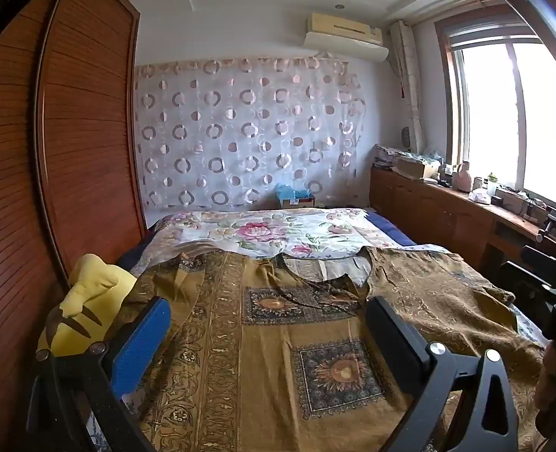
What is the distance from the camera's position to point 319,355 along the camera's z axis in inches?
9.30

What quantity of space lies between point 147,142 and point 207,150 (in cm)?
57.6

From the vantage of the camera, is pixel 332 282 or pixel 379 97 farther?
pixel 379 97

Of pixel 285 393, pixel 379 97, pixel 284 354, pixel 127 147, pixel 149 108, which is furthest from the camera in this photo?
pixel 379 97

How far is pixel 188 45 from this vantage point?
152.9 centimetres

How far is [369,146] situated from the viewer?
83.54 inches

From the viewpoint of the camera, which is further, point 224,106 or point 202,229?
point 224,106

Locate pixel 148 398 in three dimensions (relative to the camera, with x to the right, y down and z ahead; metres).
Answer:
(-0.125, 0.169, 0.156)

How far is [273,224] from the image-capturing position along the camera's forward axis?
1316mm

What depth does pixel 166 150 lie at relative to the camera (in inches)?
72.54

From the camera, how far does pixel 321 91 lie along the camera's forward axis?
1867 mm

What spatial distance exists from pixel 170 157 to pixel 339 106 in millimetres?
1620

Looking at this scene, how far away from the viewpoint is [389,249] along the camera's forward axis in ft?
1.570

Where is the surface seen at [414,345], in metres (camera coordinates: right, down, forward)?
(0.048, 0.041, 0.063)

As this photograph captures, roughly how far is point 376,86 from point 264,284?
237.9 cm

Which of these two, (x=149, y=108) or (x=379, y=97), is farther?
(x=379, y=97)

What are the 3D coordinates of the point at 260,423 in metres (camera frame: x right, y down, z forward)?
(-0.013, 0.177, 0.155)

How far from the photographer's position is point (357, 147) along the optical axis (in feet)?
6.923

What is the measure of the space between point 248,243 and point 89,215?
0.716m

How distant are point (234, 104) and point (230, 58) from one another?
46.0 centimetres

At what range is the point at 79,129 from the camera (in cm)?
56.6

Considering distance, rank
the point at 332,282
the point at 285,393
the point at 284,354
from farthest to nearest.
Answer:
the point at 332,282, the point at 284,354, the point at 285,393

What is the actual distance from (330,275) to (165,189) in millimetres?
1966
